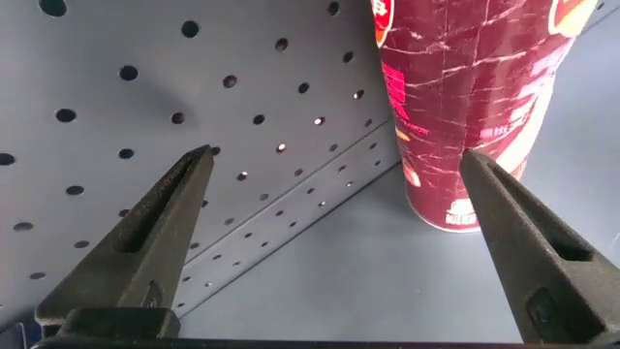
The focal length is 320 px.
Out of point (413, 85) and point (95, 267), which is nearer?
point (95, 267)

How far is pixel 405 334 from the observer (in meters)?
0.185

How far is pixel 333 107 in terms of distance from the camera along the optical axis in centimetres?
15.7

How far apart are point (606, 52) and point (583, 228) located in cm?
14.0

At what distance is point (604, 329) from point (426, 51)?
0.082 metres

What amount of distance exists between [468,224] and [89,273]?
7.41 inches

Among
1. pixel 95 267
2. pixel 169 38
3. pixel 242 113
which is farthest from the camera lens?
pixel 242 113

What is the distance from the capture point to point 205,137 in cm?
13.2

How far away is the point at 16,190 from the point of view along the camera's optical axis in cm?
10.9

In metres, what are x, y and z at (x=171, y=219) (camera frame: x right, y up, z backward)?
(-0.040, -0.012, -0.092)

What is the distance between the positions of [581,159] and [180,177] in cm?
24.1

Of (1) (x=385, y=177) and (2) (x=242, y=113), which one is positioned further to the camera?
(1) (x=385, y=177)

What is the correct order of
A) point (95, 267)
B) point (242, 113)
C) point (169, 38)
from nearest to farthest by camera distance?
point (95, 267), point (169, 38), point (242, 113)

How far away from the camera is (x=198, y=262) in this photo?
192 millimetres

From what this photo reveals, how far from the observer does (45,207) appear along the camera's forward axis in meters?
0.118

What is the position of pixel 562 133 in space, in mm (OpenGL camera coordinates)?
(173, 31, -213)

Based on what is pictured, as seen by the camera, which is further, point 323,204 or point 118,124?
point 323,204

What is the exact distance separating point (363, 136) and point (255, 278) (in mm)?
125

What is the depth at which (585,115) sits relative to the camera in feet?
0.704

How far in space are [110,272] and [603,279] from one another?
114 millimetres

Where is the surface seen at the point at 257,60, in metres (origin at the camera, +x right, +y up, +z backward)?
(-0.020, 0.045, -0.119)

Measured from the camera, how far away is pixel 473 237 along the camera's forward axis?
0.199 m

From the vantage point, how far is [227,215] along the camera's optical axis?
17.6cm
